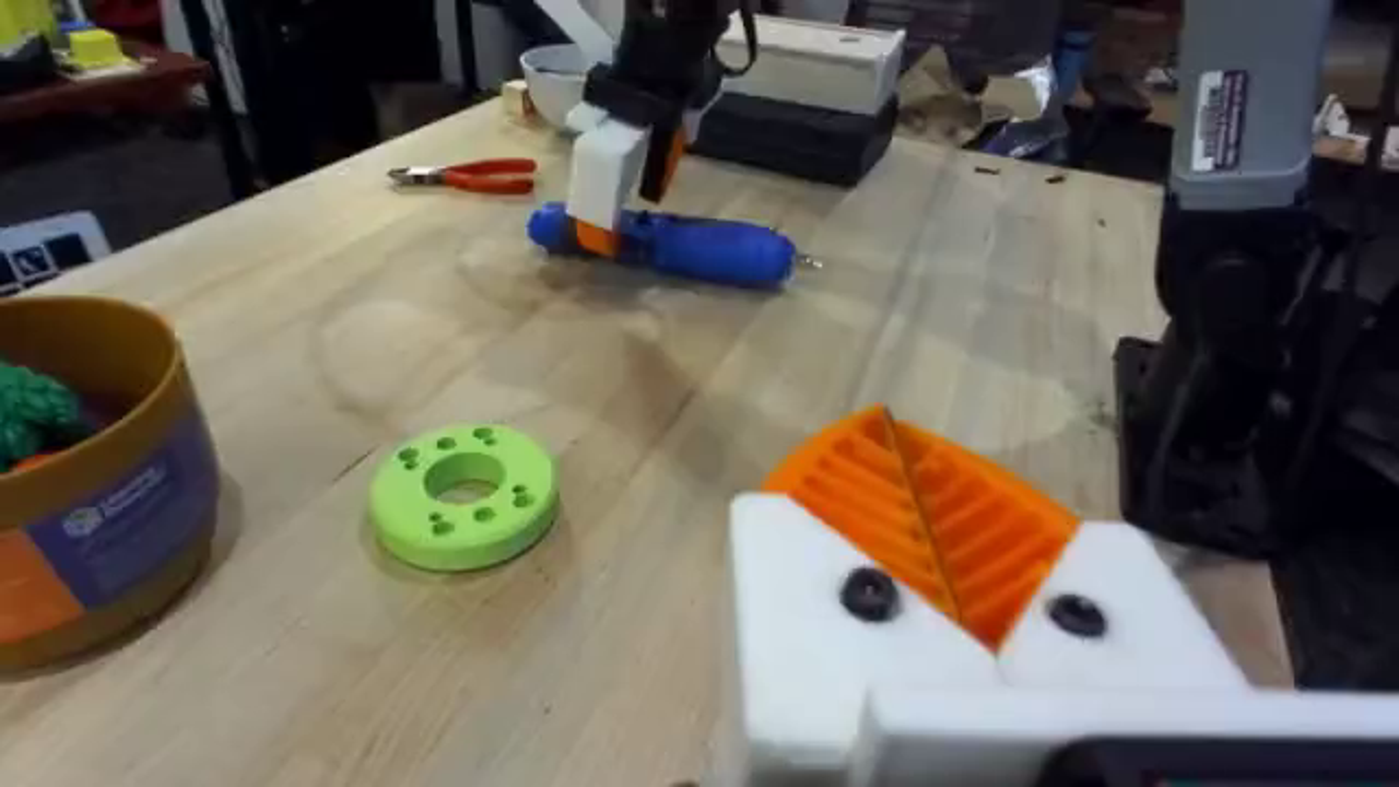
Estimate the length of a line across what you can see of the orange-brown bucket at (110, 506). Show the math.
Real size ≈ 14.5 cm
Endpoints: (109, 300), (109, 639)
Size in pixels = 639 - 300 = 339 px
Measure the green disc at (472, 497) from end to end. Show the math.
Real size ≈ 8.6 cm
Endpoints: (370, 497), (556, 497)
Size in pixels = 556 - 370 = 186 px
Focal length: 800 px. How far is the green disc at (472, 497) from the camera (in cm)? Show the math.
Distance = focal length * real size / size in pixels = 800 * 8.6 / 186 = 37.0 cm
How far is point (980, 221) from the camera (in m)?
0.744
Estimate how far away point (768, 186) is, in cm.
78.3
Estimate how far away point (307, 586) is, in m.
0.353
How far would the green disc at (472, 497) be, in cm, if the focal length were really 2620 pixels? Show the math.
Distance = focal length * real size / size in pixels = 2620 * 8.6 / 186 = 121.1 cm
